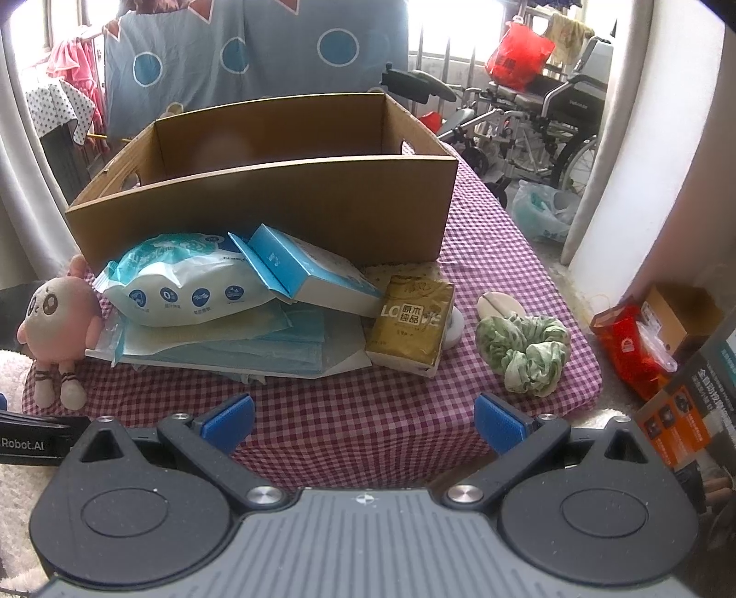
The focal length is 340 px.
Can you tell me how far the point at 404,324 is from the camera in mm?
250

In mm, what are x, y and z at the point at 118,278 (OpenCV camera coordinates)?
(-167, -24, 187)

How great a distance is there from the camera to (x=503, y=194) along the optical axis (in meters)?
1.162

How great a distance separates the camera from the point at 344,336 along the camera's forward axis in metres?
0.268

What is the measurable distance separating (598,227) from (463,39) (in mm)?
1212

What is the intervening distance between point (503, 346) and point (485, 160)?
1.446m

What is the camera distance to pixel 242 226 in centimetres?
27.1

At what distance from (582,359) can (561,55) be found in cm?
185.8

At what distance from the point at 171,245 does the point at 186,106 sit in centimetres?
175.9

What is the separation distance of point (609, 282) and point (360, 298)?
946 mm

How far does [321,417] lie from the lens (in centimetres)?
23.1

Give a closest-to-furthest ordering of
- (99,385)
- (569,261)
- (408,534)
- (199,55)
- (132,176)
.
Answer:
(408,534) < (99,385) < (132,176) < (569,261) < (199,55)

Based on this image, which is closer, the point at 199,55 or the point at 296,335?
the point at 296,335

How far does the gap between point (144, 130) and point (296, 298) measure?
40.2 cm

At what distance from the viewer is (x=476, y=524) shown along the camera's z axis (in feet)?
0.162

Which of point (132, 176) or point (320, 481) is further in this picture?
point (132, 176)

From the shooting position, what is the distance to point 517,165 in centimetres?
111.6

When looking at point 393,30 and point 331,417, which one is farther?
point 393,30

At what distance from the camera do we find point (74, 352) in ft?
0.704

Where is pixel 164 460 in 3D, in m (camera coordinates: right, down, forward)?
(-0.055, 0.040, 0.076)

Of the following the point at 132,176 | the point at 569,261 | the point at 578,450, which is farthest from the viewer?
the point at 569,261

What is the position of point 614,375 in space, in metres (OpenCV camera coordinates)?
(0.733, 0.181, 0.815)

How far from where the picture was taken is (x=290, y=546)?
0.147 ft
